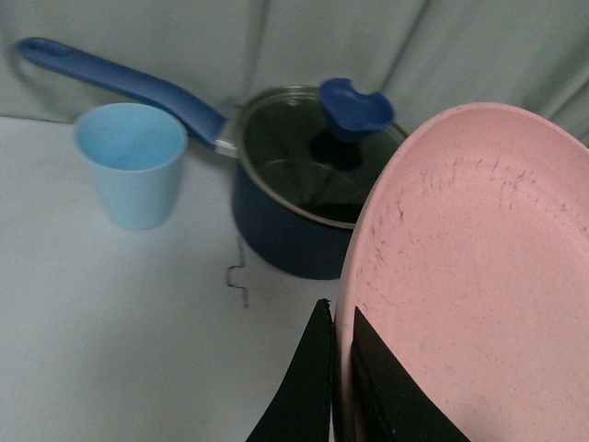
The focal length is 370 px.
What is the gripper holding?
A pink plate or shallow dish

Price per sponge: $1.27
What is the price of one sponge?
$1.27

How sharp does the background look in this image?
The background looks soft and slightly blurry.

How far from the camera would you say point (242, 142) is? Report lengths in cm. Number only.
29.4

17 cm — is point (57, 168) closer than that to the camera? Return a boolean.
false

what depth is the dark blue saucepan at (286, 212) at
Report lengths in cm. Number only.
26.2

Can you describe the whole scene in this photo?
Black gripper fingers hold a pink, scuffed, plate-like object above a pale surface. Behind it are a light blue cup and a dark blue saucepan with a glass lid. A pale greenish-grey curtain or cloth hangs in the background.

